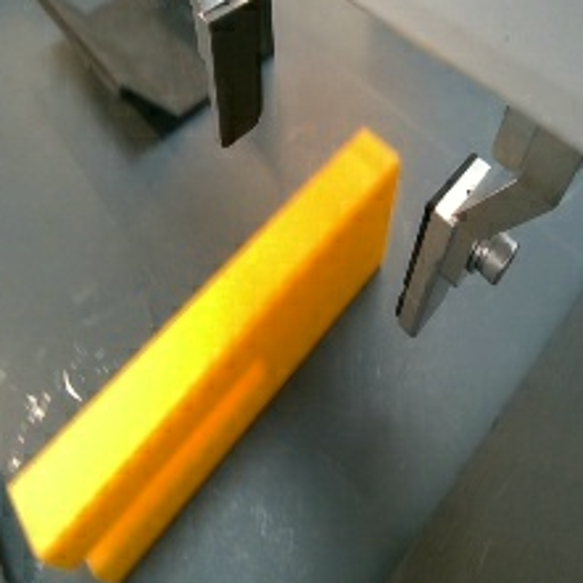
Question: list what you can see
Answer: A yellow block, two metal gripper fingers, a screw on one finger, a dark angled piece and a grey surface.

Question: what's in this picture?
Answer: A long yellow block sits diagonally on a grey surface between two metal gripper fingers, with a dark angled piece in the background.

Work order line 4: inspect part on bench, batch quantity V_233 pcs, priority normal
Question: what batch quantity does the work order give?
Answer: V_233 pcs

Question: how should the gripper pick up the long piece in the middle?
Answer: Close the fingers across its narrow width, squared up to its long sides.

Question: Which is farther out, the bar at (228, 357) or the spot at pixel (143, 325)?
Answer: I'd go with the spot at pixel (143, 325).

